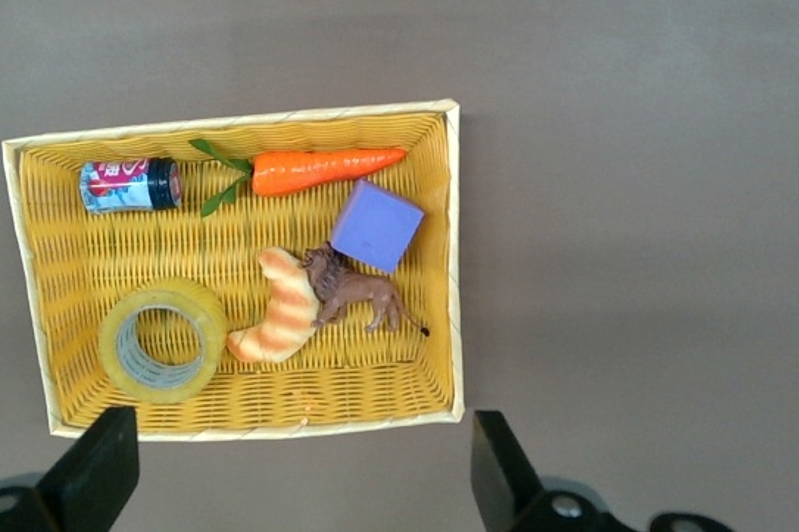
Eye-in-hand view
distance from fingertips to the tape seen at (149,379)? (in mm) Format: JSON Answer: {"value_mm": 430}
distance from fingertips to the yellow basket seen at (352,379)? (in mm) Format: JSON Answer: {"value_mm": 415}
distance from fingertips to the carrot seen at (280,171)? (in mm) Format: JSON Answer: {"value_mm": 371}
